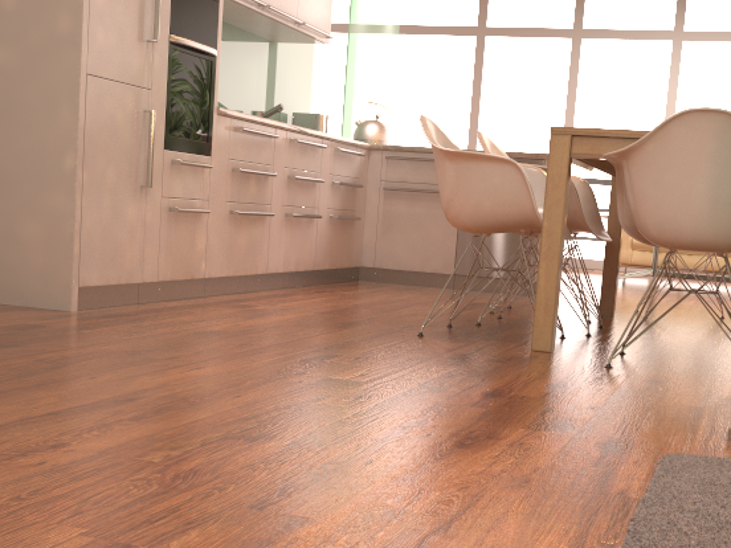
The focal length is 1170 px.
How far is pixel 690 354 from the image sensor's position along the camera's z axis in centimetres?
457

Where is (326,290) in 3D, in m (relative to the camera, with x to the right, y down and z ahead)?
(-0.22, 0.10, 6.64)

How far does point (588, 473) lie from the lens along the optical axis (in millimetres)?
2210

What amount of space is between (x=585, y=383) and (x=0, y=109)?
2512 mm

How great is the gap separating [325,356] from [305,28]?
4120 millimetres

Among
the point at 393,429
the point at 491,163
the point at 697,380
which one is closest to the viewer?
the point at 393,429

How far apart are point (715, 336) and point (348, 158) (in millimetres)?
2806

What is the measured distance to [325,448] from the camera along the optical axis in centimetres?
227

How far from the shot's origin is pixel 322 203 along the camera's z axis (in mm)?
7006

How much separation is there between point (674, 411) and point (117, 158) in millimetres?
2590

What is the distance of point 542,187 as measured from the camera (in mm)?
4882

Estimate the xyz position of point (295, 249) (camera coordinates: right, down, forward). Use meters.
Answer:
(-0.39, -0.14, 6.66)

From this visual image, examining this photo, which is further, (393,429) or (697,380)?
(697,380)

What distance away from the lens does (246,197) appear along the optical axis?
596 centimetres

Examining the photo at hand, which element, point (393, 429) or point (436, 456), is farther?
point (393, 429)

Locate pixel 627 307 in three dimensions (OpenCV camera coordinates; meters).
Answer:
(1.57, 0.21, 7.02)

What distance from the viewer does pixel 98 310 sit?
4.62 metres

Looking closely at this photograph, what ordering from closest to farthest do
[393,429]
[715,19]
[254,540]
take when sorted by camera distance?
[254,540], [393,429], [715,19]

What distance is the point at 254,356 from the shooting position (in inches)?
140

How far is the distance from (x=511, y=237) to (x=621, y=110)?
5298mm

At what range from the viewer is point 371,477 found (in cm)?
205

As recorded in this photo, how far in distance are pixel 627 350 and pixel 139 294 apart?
6.73 ft

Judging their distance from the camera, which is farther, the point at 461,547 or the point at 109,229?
the point at 109,229
